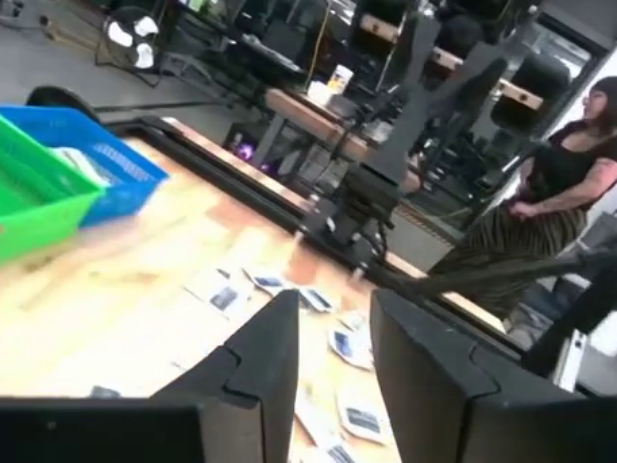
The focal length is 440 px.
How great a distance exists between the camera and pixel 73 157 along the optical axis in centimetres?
48.4

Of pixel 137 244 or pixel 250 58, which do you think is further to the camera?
pixel 250 58

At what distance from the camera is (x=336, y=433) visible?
14.51 inches

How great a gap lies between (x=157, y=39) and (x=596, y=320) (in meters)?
4.430

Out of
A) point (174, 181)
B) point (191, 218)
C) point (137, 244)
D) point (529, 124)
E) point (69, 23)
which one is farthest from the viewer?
point (69, 23)

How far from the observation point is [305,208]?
2.531ft

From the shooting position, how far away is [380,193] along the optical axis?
2.095 feet

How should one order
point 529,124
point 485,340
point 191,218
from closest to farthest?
point 529,124, point 191,218, point 485,340

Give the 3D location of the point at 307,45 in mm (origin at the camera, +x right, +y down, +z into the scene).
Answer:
(-17, -1931, 4544)

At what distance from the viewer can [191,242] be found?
51.3 cm

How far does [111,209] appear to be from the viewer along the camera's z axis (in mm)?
447

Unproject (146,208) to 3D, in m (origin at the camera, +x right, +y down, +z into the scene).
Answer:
(-0.196, -0.028, 0.523)

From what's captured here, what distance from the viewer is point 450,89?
349mm

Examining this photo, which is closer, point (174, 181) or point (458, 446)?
point (458, 446)

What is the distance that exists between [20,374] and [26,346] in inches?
0.94

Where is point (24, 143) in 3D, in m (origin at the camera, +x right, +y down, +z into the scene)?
(-0.265, -0.082, 0.399)

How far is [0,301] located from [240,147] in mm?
2322

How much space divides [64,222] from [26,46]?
12.679 feet

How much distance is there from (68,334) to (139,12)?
4516mm

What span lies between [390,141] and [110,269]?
1.429ft

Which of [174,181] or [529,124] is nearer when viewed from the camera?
[529,124]

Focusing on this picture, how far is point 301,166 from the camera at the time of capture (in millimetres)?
3156

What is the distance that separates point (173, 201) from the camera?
57.7 centimetres
